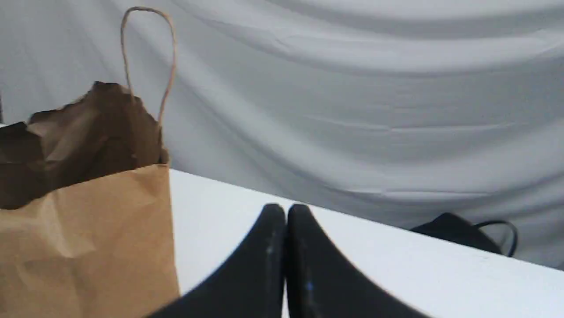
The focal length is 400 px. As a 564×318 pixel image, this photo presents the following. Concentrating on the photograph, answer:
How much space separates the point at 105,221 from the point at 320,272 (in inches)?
9.13

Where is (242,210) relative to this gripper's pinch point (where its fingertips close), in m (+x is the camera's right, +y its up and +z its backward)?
(-0.073, -0.093, -0.548)

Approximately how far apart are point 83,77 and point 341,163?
2.900ft

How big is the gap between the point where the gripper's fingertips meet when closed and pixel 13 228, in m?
0.20

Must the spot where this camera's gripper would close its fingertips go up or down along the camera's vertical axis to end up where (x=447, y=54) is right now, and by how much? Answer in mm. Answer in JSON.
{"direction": "up", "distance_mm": 224}

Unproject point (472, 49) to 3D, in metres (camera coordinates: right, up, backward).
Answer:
(0.430, 0.201, -0.936)

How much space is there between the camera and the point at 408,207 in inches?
49.73

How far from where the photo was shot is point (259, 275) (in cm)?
7.6

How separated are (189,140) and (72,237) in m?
1.10

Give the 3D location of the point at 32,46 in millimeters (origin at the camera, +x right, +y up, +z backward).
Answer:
(-805, 285, -1285)

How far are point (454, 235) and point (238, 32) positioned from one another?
0.87 m

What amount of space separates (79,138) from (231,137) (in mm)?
870

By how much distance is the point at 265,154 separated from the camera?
1.28 m

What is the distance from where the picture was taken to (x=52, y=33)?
126.1 cm

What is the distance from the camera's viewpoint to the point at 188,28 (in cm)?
116.8

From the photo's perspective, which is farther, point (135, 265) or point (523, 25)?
point (523, 25)

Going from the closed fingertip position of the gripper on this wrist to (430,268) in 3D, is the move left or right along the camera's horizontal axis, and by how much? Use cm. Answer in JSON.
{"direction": "right", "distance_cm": 20.4}

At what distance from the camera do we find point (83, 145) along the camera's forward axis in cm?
42.8

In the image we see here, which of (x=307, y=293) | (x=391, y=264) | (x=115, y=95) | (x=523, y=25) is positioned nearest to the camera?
(x=307, y=293)

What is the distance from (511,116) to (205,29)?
0.84 metres

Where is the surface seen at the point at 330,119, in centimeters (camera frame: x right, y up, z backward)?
(12.7, 5.0, -116.0)

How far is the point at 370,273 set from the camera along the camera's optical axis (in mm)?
559

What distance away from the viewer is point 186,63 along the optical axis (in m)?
1.21

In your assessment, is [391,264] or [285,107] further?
[285,107]

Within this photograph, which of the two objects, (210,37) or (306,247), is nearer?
(306,247)

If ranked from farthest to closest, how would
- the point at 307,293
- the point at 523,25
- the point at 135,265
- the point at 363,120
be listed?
1. the point at 363,120
2. the point at 523,25
3. the point at 135,265
4. the point at 307,293

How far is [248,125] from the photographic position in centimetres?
124.1
